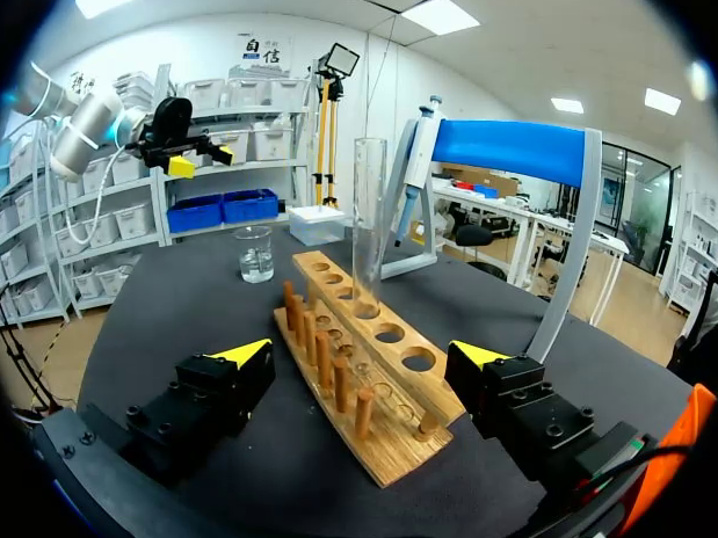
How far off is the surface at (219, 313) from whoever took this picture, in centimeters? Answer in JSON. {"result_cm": 30.4}
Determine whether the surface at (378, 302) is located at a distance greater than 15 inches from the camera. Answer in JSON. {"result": false}
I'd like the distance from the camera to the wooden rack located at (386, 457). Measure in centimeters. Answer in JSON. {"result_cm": 13.6}
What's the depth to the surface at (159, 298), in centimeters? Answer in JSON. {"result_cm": 31.2}
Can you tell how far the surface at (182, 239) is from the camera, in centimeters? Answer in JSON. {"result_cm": 167.1}
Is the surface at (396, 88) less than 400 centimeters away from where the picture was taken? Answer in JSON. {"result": true}
